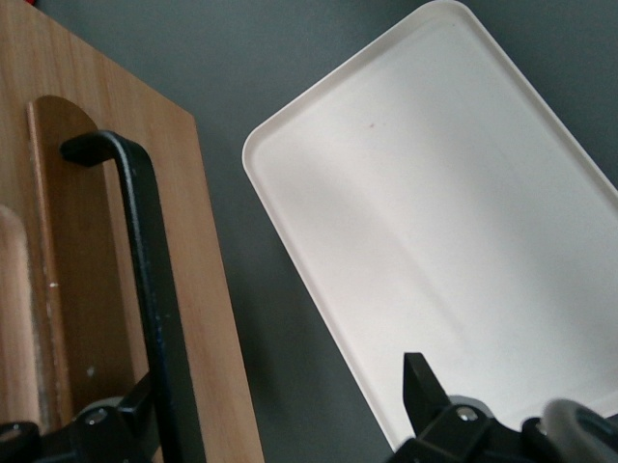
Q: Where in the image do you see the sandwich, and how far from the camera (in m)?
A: There isn't a sandwich in this view.
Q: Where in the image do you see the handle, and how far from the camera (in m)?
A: (145,271), 0.118 metres
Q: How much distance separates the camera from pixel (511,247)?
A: 0.321 metres
